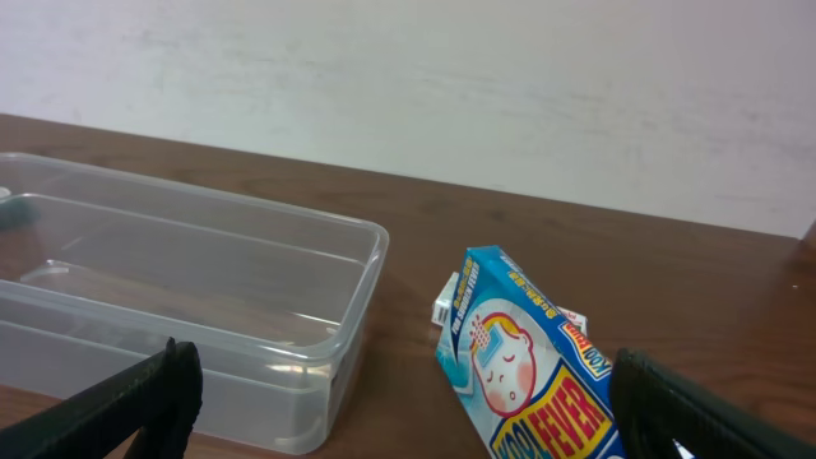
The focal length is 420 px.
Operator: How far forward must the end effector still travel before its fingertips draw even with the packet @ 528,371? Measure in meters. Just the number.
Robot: 0.099
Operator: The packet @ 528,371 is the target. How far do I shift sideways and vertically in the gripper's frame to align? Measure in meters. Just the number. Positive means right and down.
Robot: (+0.067, +0.092)
